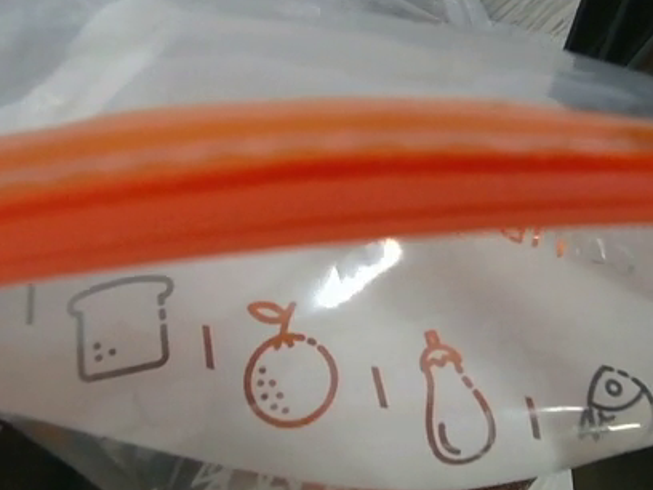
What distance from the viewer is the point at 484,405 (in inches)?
2.62

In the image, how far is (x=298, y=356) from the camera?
0.223 ft

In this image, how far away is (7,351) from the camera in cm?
7.0

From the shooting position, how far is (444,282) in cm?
7.1

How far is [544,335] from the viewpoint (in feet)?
0.227

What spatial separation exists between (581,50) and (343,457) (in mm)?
107

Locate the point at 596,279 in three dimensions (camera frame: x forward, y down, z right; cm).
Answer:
(7.2, 0.4, 3.2)

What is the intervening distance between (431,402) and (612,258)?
2.8 cm

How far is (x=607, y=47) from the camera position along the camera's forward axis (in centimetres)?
11.7

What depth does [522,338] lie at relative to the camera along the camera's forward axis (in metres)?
0.069

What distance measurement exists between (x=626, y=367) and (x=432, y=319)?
23 mm

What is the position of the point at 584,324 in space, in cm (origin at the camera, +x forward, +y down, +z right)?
(7.0, 0.9, 3.0)

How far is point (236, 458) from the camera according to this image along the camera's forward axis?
0.228 ft

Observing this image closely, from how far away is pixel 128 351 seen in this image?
70 millimetres

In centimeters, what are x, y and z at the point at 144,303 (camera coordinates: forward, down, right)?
(7.0, 0.6, -1.9)
